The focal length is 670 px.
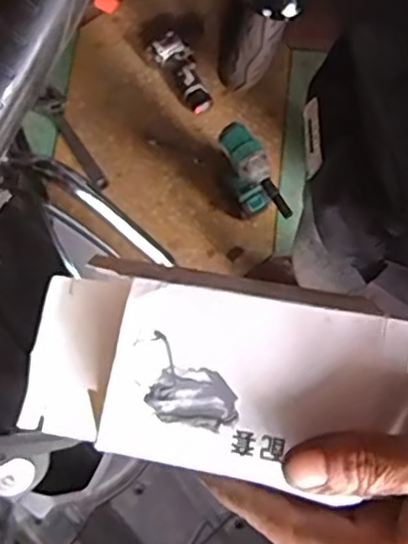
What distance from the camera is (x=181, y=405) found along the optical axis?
27.9 cm

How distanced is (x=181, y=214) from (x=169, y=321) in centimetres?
114.8

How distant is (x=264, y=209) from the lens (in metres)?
1.405

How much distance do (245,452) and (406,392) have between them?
7.2 centimetres

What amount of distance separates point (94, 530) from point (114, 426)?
0.789 metres

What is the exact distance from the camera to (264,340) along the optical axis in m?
0.281

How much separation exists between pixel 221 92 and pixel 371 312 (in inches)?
50.91

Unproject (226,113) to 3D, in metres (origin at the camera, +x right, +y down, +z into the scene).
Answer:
(0.050, -0.358, 1.491)

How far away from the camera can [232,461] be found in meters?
0.274

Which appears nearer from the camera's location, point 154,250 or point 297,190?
point 154,250

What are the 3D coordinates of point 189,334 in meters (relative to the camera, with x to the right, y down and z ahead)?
(-0.006, 0.026, 0.285)

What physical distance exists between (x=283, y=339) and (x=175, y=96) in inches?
51.08

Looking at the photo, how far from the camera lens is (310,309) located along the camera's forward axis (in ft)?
0.924

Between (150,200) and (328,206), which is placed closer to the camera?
(328,206)

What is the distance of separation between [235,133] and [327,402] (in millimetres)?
983

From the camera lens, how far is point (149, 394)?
0.282 m

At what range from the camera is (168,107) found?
1.501 metres

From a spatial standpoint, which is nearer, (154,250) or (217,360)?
(217,360)

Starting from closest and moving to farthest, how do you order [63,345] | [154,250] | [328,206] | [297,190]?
1. [63,345]
2. [328,206]
3. [154,250]
4. [297,190]

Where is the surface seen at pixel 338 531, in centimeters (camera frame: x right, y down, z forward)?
(5.4, 10.3, 27.0)

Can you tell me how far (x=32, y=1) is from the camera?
0.907 ft

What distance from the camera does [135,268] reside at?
0.982 feet

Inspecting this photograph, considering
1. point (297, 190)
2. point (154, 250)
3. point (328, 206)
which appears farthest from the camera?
point (297, 190)
